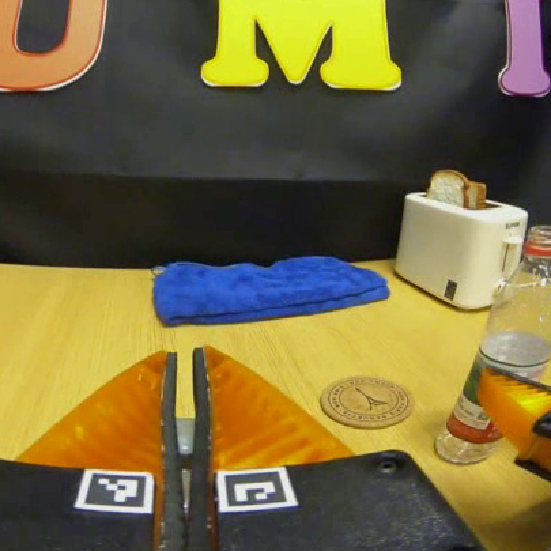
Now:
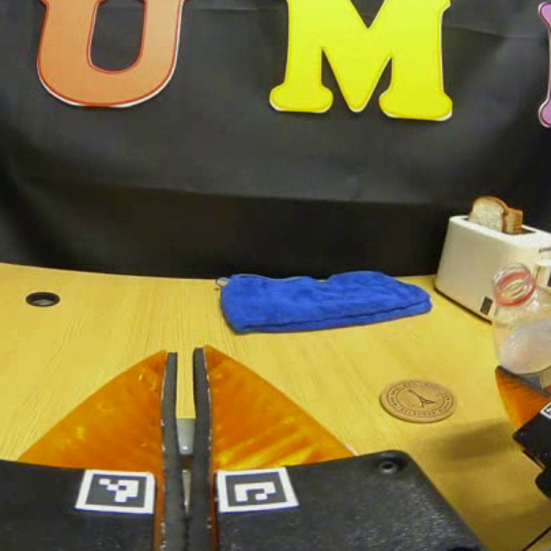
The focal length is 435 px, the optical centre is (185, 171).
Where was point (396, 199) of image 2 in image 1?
[345, 176]
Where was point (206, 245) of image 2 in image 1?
[141, 232]
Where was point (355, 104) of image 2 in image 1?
[294, 75]
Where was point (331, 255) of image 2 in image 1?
[276, 239]
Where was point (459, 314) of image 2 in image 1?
[421, 301]
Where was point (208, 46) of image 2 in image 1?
[137, 23]
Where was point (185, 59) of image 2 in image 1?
[112, 37]
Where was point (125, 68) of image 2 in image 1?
[51, 50]
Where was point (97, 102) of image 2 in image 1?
[23, 86]
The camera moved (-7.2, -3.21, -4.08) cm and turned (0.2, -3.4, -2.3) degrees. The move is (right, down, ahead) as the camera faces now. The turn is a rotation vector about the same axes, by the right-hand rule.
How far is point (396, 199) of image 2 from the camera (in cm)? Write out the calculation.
Same point in image 1: (345, 176)
Lens distortion: too large to triangulate
Estimated depth ≈ 69.5 cm
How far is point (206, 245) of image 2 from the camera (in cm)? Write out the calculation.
Same point in image 1: (141, 232)
Lens distortion: too large to triangulate
Estimated depth ≈ 74.3 cm
